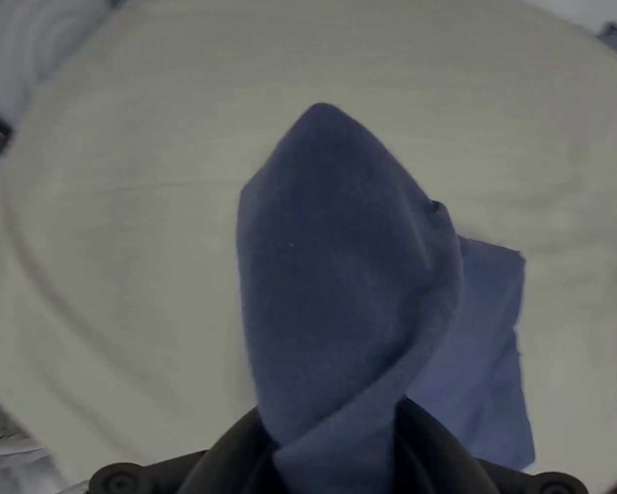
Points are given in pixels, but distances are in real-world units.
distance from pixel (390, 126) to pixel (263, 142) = 12.6 cm.
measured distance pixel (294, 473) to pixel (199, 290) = 18.1 cm.
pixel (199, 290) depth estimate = 22.0 cm.
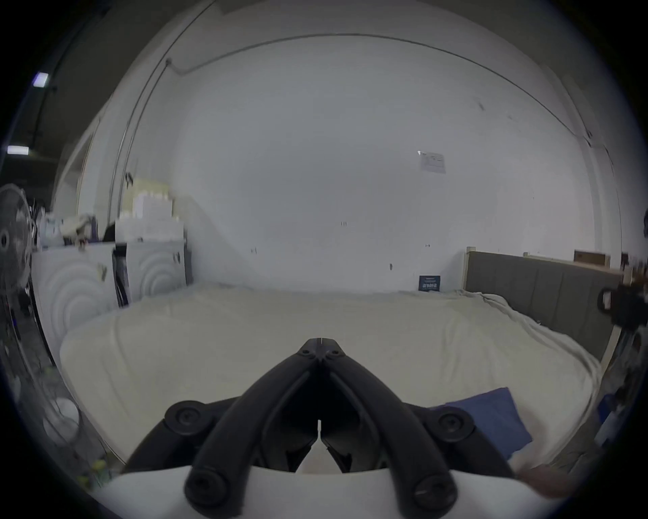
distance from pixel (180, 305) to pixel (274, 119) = 145.0 cm.
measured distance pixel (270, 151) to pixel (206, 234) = 82.3 cm.
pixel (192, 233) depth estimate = 136.9 cm.
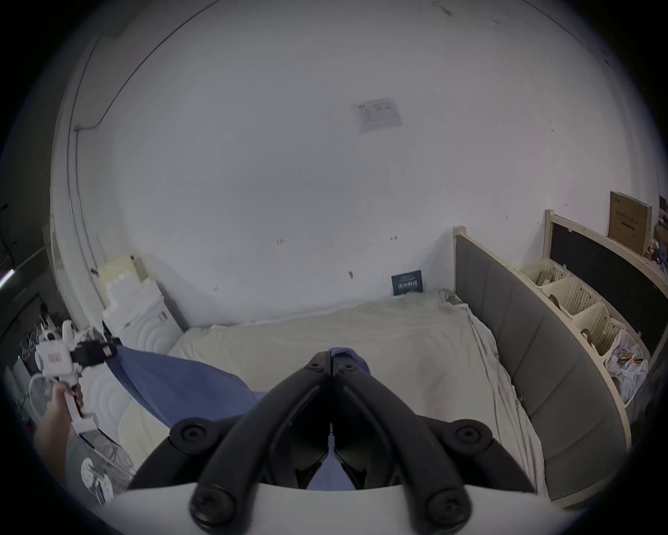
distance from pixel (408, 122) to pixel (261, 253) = 107.8 cm.
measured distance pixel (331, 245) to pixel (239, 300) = 77.2 cm.
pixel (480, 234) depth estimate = 93.1 cm.
